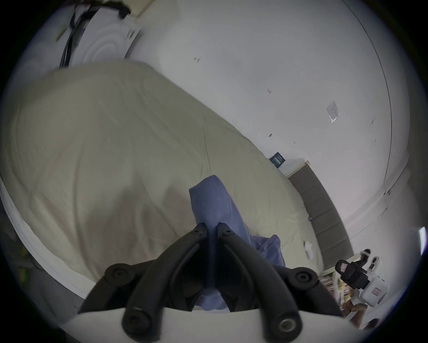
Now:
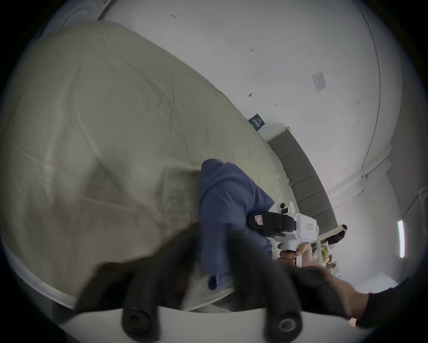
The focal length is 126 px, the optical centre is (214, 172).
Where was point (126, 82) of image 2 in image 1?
[175, 158]
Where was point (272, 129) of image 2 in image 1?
[293, 165]
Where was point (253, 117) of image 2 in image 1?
[274, 155]
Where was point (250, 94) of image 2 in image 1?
[270, 134]
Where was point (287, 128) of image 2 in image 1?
[306, 163]
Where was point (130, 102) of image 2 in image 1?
[184, 180]
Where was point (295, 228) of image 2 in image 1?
moved
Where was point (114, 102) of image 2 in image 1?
[173, 182]
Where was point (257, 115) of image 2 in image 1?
[277, 153]
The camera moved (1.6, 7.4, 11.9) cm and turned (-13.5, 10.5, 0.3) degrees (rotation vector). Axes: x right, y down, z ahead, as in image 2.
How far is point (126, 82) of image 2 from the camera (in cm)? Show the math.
In image 1: (175, 158)
Lens distortion: too large to triangulate
Depth by eye ~ 17.6 cm
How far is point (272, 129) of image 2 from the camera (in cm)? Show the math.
In image 1: (293, 165)
Lens distortion: too large to triangulate
Depth by eye ~ 134.8 cm
